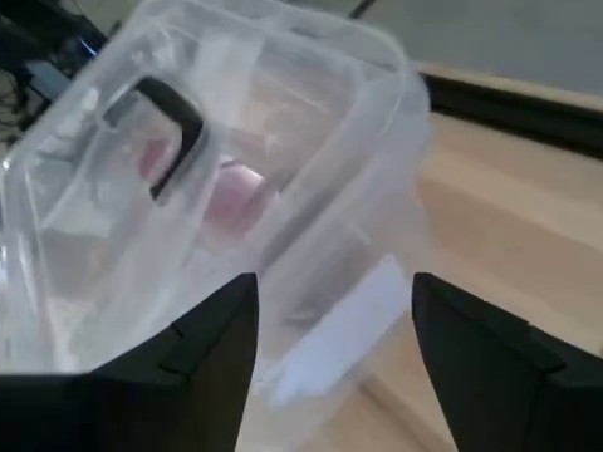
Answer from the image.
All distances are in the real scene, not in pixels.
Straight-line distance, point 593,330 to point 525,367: 17.4cm.
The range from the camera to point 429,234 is 27.0cm.
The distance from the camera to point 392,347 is 24.2cm.
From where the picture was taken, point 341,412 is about 23.9cm away.
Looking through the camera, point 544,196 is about 24.2cm away.
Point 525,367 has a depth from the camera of 6.2cm.
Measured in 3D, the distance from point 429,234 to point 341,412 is 12.5cm.
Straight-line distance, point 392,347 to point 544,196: 12.8cm.
